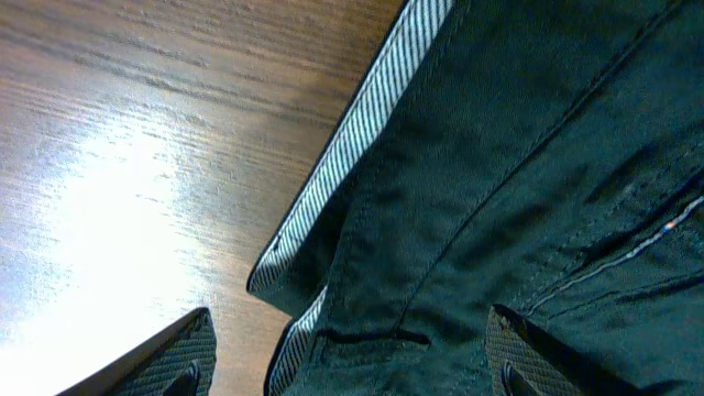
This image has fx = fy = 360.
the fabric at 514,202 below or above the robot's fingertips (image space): above
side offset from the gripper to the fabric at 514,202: 6.2 centimeters to the right
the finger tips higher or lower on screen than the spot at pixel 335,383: higher
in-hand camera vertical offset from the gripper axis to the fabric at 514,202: 1.1 centimeters up
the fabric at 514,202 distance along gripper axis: 5.1 centimeters
